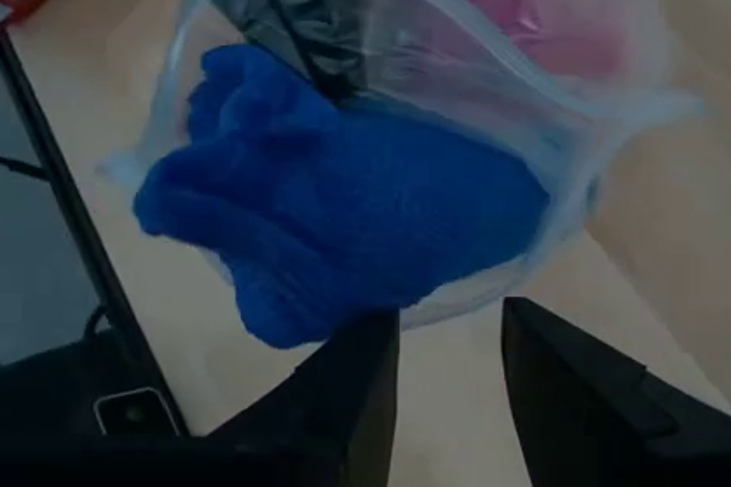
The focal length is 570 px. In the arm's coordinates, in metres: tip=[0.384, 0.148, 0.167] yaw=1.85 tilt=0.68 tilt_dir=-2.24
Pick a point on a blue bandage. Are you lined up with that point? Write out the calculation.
Blue bandage: pixel (335, 212)
Going straight down, the gripper lands at: (572, 321)
Gap right in the picture ≈ -0.015 m
Gap up in the picture ≈ 0.019 m
Picture right, in the arm's axes = (cos(yaw), sin(yaw)) = (cos(1.85), sin(1.85)) = (-0.276, 0.961)
Picture up, in the arm's axes = (-sin(yaw), cos(yaw)) = (-0.961, -0.276)
Move = gap right × picture right + gap up × picture up = -0.015 × (-0.276, 0.961) + 0.019 × (-0.961, -0.276) = (-0.014, -0.020) m
Target = tip + move = (0.384, 0.148) + (-0.014, -0.020) = (0.370, 0.128) m
Length of the move = √((-0.014)² + (-0.020)²) = 0.024 m
Lined up (within 0.02 m)? 0.024 ≥ 0.02, so no
